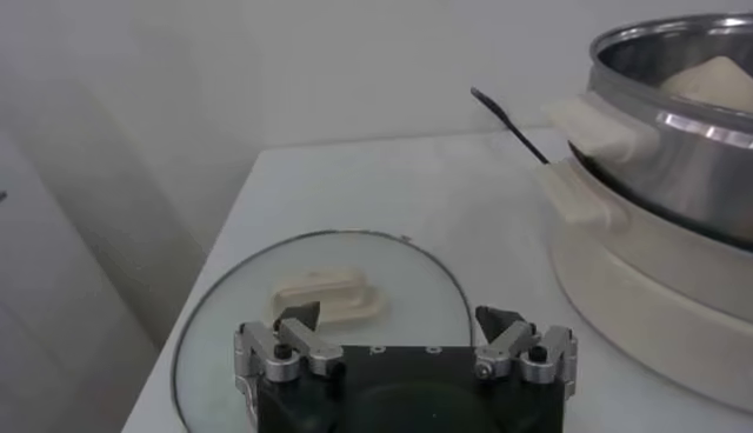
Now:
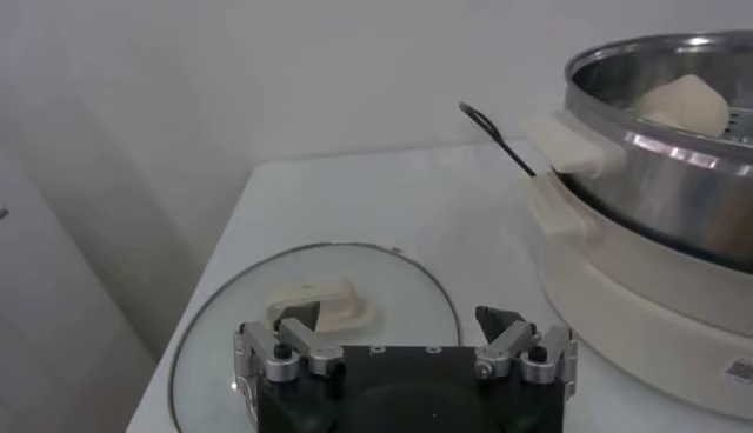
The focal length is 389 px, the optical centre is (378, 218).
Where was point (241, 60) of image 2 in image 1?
[246, 42]
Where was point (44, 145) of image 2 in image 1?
[44, 129]
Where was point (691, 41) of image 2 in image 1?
[724, 22]
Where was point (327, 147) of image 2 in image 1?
[333, 134]
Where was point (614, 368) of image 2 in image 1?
[633, 363]
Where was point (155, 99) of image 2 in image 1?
[158, 82]
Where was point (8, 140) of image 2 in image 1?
[8, 123]
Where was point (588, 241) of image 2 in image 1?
[611, 230]
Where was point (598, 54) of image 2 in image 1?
[624, 34]
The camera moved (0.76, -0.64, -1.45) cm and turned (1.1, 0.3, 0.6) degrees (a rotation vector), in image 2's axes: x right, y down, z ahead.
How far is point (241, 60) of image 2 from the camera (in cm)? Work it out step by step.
In image 1: (246, 42)
Lens distortion: small
Without the rotation = (246, 42) rotated by (-1.1, -0.3, -0.6) degrees = (243, 52)
Disparity in y = 52 - 60 = -8 px, too small to triangulate
Estimated depth ≈ 60.3 cm
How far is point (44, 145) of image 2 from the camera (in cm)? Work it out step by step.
In image 1: (44, 129)
Lens distortion: small
Without the rotation = (44, 129) rotated by (-1.1, -0.3, -0.6) degrees = (41, 140)
Disparity in y = 140 - 145 = -5 px, too small to triangulate
Estimated depth ≈ 66.0 cm
